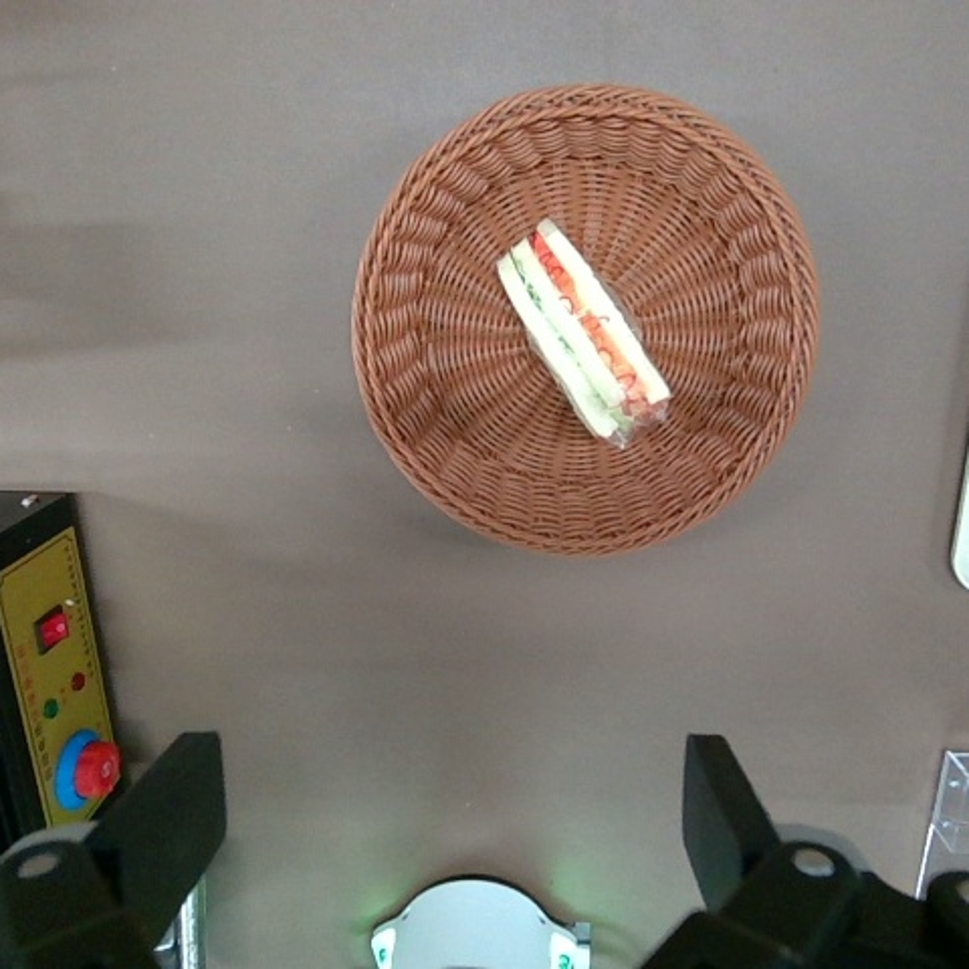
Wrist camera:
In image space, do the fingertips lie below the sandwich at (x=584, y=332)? Yes
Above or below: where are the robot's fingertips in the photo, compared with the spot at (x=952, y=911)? Above
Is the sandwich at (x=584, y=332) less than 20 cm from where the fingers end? No
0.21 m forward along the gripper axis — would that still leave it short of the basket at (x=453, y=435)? Yes
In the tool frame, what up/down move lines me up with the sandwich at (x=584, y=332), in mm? 97 mm up
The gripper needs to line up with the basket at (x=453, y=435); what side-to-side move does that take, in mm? 32 mm left
